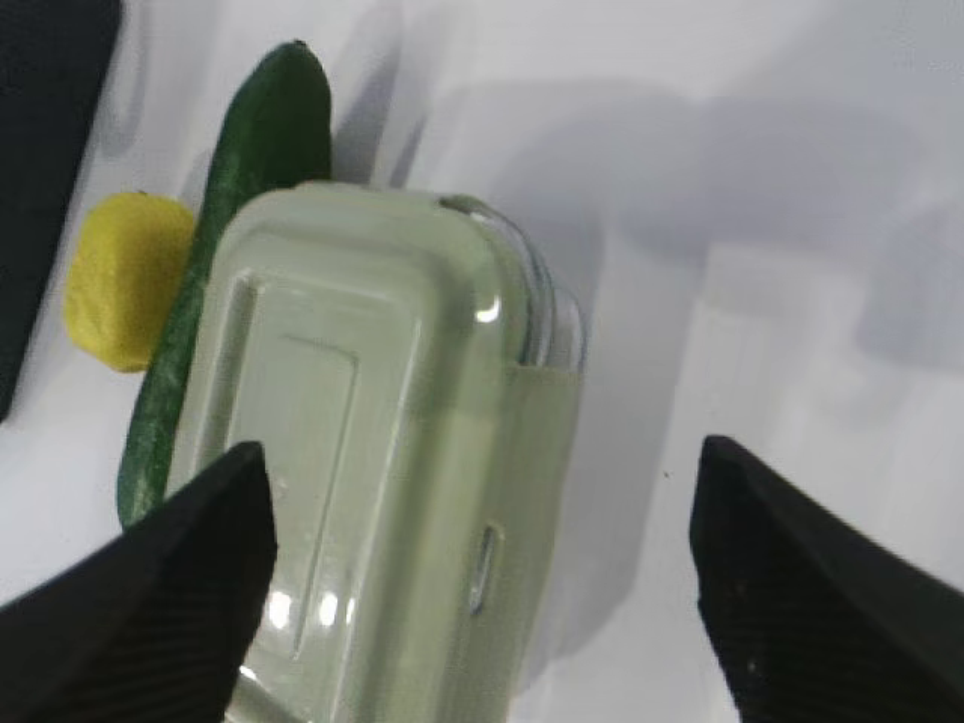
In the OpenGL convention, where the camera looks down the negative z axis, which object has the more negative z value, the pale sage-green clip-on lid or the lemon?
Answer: The lemon
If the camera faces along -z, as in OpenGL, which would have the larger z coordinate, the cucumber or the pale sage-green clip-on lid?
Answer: The pale sage-green clip-on lid
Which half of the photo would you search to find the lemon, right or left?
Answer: Left
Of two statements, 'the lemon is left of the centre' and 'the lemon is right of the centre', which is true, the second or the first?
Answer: The first
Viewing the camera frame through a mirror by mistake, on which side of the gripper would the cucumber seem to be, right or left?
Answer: Right
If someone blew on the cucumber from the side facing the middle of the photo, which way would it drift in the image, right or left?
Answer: Left
